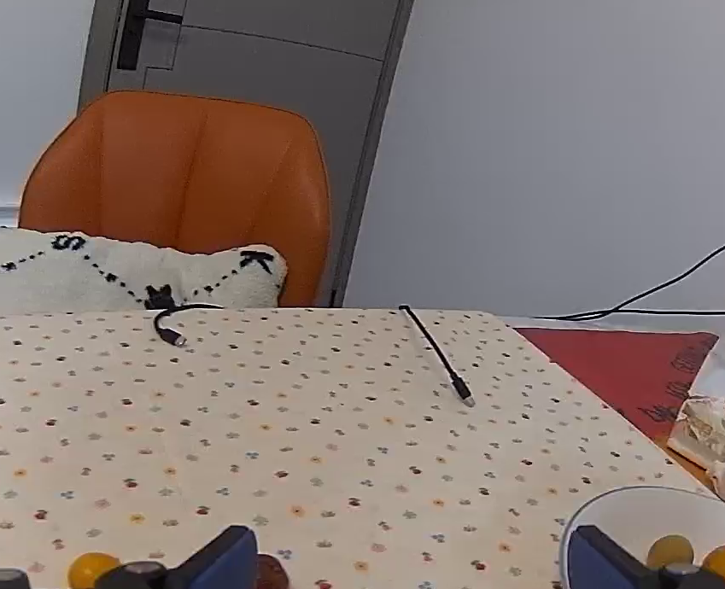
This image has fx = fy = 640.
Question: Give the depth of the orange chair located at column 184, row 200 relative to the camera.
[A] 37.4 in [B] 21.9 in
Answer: [A]

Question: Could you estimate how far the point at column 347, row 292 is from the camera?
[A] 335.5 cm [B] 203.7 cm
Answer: [B]

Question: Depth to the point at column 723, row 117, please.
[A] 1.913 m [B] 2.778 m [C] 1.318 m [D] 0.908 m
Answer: [D]

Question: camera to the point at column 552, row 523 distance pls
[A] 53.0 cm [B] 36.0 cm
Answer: [B]

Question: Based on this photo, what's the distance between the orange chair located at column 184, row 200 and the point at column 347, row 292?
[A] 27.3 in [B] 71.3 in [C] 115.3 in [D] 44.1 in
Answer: [D]

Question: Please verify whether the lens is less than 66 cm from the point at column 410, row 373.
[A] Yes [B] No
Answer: [A]

